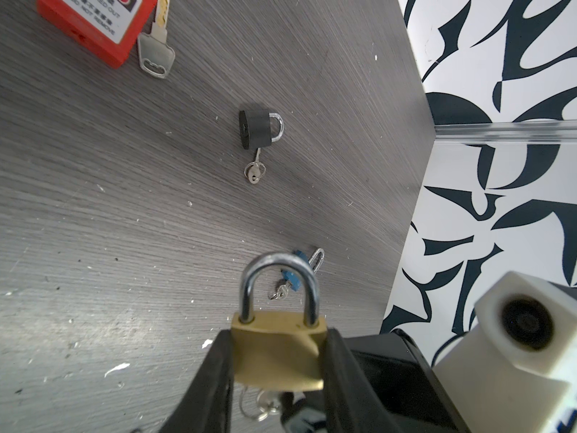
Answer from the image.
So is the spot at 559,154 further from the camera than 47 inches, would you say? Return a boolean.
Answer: false
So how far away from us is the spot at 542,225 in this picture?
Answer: 0.558 meters
